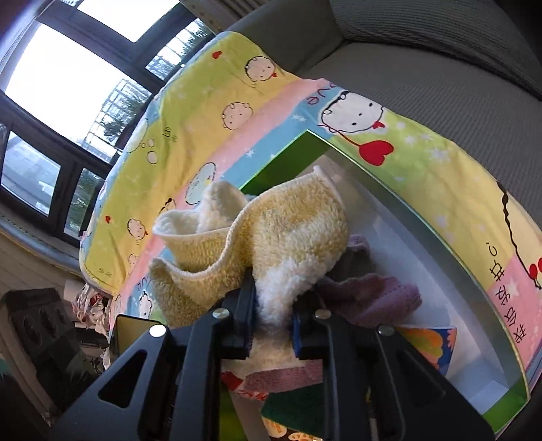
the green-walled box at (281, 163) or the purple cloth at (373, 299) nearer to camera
The purple cloth.
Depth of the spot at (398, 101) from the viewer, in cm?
21.3 cm.
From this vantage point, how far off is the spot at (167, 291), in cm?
11.5 cm.
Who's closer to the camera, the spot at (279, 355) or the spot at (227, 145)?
The spot at (279, 355).
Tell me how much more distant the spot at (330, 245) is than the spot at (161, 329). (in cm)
3.2 cm.
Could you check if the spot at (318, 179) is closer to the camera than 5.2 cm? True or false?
False.
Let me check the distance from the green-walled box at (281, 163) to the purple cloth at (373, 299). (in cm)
13.7 cm.
